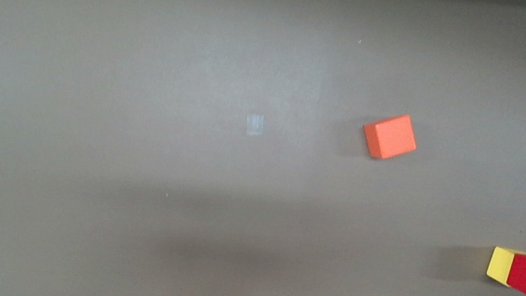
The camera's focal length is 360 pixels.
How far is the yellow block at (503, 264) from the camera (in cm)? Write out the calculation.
Real size ≈ 5.1 cm
Endpoints: (496, 279), (511, 249)
Apparent size = √((511 − 496)² + (279 − 249)²) = 34 px
Distance = focal length × real size / apparent size = 360 × 5.1 / 34 = 54.0 cm
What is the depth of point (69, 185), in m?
0.559
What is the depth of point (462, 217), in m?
0.563
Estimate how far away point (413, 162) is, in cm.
55.0
